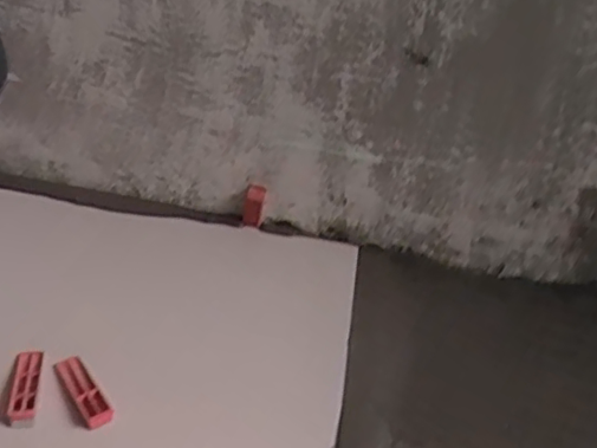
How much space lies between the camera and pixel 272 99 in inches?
24.66

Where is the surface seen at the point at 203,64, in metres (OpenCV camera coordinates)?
(-0.084, -0.142, 0.612)

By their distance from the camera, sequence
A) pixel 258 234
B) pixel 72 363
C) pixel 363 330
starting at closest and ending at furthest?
pixel 72 363, pixel 363 330, pixel 258 234

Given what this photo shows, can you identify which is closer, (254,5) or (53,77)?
(254,5)

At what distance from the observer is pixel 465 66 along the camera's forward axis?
57.7 centimetres

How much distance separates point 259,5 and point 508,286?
1.199ft

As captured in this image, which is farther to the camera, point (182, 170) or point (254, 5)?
point (182, 170)

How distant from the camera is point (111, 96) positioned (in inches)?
25.52

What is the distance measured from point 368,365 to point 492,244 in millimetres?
184

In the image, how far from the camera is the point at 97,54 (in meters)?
0.618

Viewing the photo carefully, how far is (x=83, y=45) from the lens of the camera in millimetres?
613

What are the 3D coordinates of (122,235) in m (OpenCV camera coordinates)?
(-0.179, 0.012, 0.694)

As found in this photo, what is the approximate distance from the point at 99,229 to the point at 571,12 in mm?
469

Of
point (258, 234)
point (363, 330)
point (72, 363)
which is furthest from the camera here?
point (258, 234)

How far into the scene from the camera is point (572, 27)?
534mm

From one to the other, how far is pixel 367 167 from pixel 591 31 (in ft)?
0.723

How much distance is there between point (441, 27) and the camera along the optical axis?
559mm

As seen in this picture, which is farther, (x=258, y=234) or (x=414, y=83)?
(x=258, y=234)

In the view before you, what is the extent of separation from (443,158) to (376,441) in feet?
0.850

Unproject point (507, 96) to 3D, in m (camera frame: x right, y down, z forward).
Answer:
(0.174, -0.107, 0.582)

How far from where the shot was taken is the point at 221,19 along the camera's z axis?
0.583 metres

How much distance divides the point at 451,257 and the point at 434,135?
0.473 feet

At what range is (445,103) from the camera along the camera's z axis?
0.599 metres
